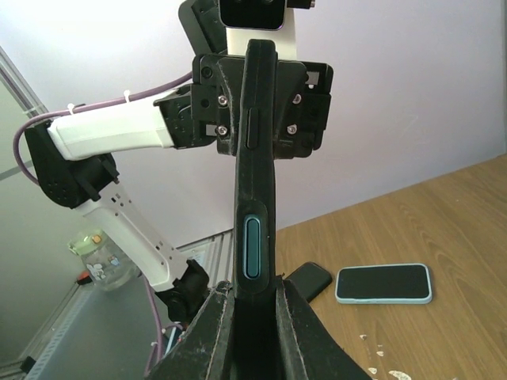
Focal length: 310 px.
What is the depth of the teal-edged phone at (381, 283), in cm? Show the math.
Actual span ≈ 15.2 cm
Opposite edges: (336, 283), (430, 283)
Apparent span = 430 - 336 = 94 px
Depth = focal length * actual span / apparent span = 310 * 15.2 / 94 = 50.1 cm
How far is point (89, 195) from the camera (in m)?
0.44
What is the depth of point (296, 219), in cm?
85.3
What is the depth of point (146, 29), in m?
0.64
